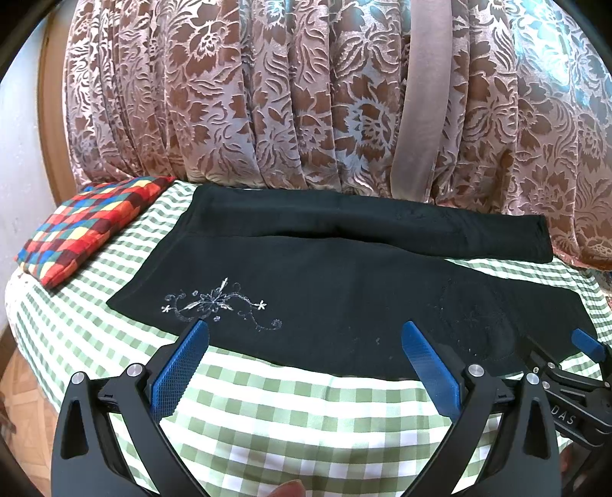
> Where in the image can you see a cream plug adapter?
cream plug adapter not visible
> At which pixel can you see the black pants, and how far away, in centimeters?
x=343, y=290, 27 centimetres
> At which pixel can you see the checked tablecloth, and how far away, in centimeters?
x=306, y=413, 17 centimetres
